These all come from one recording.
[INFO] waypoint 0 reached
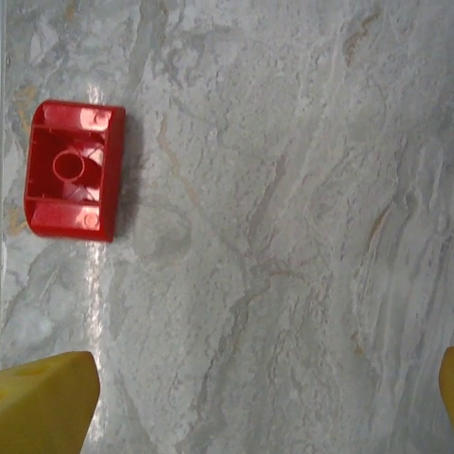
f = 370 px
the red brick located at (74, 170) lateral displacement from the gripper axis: left by 8.4 centimeters
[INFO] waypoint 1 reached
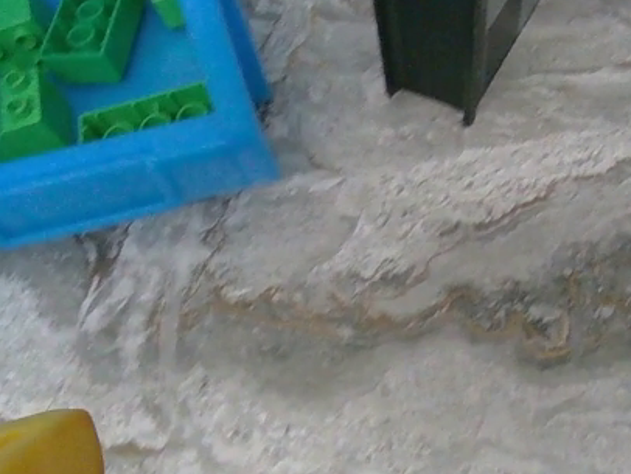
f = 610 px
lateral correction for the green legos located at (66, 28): left by 15.9 centimeters
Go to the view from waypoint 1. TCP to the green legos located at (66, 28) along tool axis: 23.2 centimeters
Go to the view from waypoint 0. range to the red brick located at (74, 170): 15.9 centimeters
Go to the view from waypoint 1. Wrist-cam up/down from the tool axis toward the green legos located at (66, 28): up
